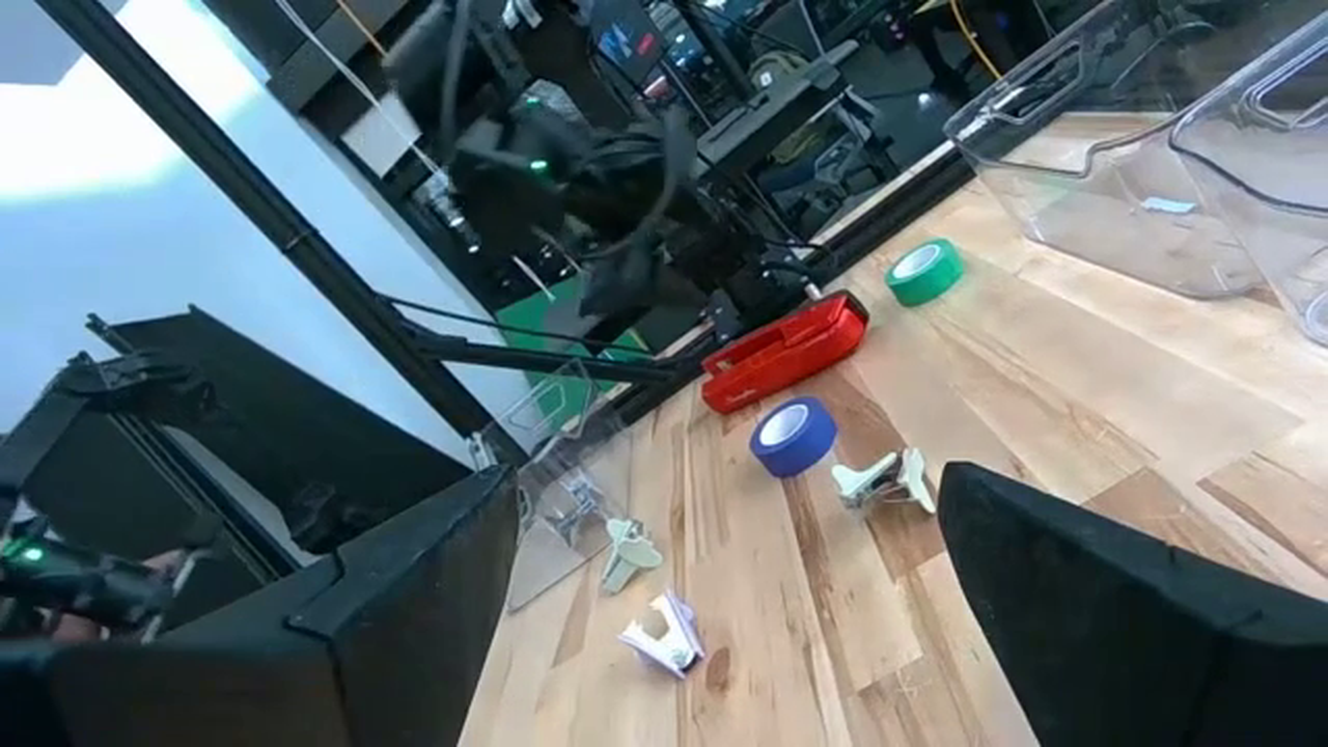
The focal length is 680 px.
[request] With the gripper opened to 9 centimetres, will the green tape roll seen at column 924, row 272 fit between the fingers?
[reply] Yes.
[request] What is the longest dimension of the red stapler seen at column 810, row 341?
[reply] 17.1 centimetres.
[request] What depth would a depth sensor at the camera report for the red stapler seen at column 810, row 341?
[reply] 57.9 centimetres.
